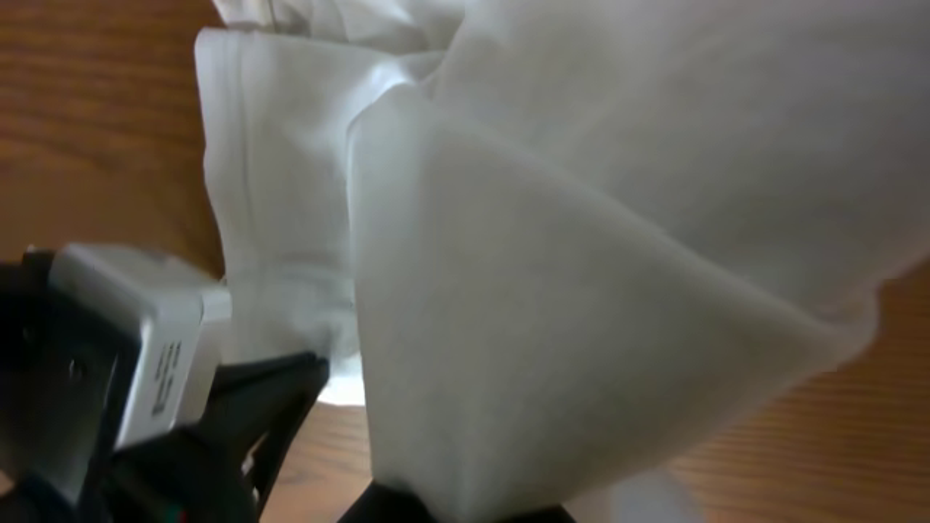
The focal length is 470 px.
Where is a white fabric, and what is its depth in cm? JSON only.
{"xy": [599, 186], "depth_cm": 20.7}
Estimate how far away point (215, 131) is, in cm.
23.4
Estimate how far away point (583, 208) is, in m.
0.194
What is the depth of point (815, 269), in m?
0.211
